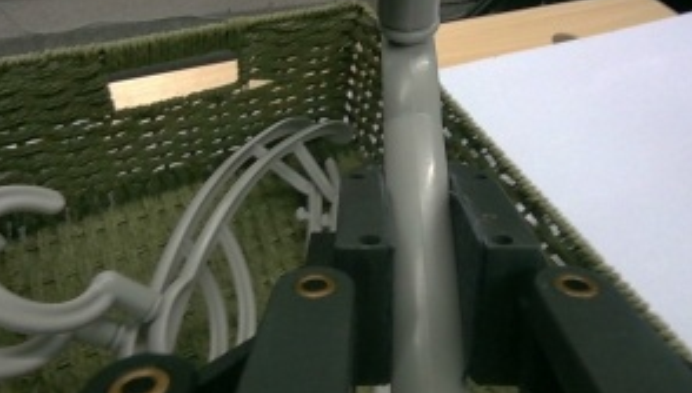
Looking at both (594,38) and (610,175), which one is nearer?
(610,175)

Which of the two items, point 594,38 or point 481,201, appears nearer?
point 481,201

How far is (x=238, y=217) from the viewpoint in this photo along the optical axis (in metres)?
0.364

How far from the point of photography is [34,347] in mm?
192

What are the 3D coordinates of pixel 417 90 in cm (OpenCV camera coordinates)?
(1.8, -2.6, 12.4)

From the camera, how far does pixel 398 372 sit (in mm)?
83

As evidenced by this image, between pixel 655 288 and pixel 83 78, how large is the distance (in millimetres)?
415

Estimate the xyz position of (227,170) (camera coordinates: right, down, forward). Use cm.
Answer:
(-7.2, -1.6, 31.6)

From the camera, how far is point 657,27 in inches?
25.50

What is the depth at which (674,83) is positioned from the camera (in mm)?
564

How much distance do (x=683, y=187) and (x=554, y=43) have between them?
0.248 m

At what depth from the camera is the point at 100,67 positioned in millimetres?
294

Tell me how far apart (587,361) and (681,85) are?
25.23 inches

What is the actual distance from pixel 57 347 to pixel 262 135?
192 millimetres

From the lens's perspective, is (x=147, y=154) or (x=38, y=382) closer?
(x=38, y=382)

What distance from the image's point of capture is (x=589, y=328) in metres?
0.061

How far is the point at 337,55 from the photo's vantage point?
1.227ft

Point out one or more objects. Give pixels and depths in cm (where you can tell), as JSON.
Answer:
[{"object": "green basket", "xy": [38, 123], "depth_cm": 29.9}, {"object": "grey plastic hanger", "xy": [415, 180]}]
